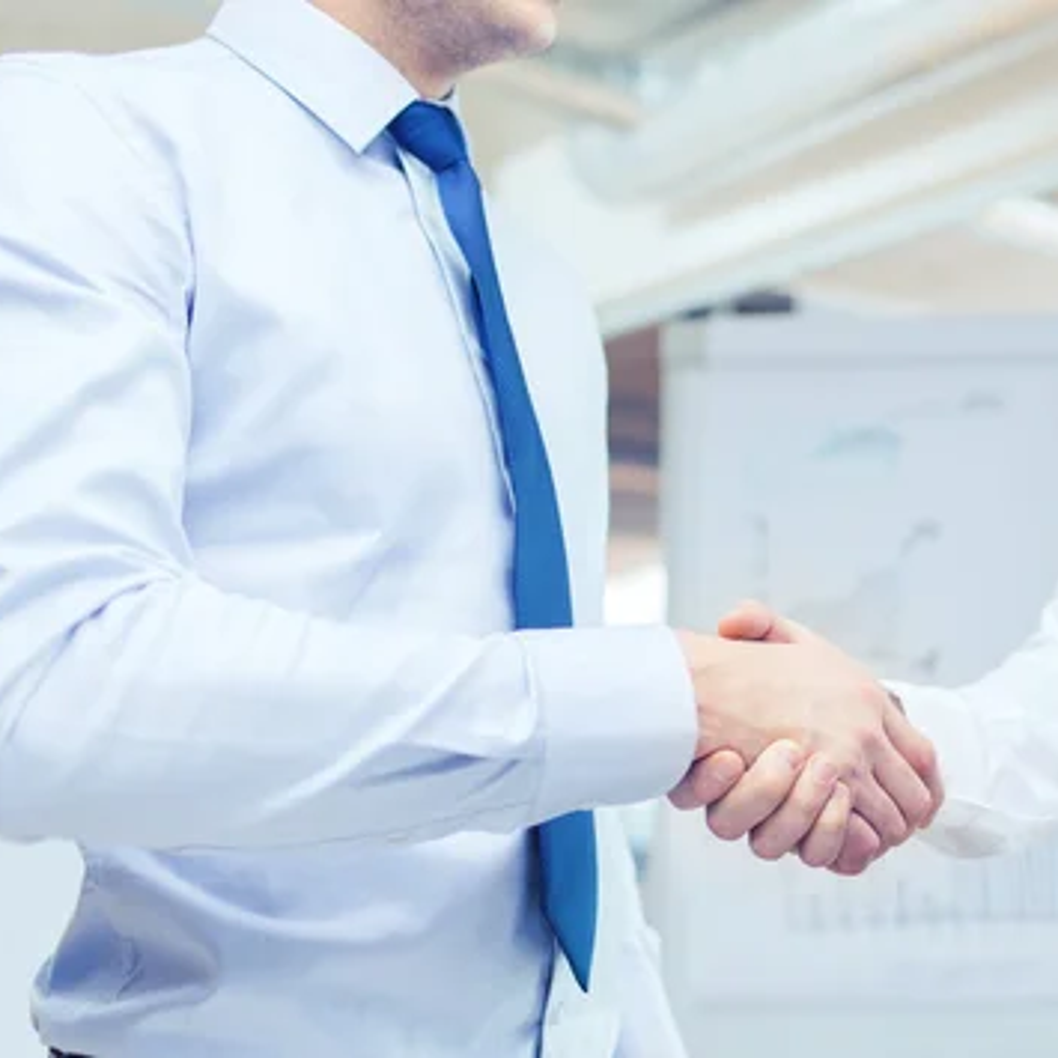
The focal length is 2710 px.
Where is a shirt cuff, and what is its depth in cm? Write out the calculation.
Pixel: (609, 716)
Edge pixels: (609, 803), (612, 630)
Apparent size = sqrt((612 - 609)^2 + (803 - 630)^2) = 173 px
Real size ≈ 8.6 cm
Depth = focal length * real size / apparent size = 2710 * 8.6 / 173 = 134.7 cm
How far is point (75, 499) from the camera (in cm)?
128.1
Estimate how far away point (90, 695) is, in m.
1.26
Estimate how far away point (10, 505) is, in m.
1.28
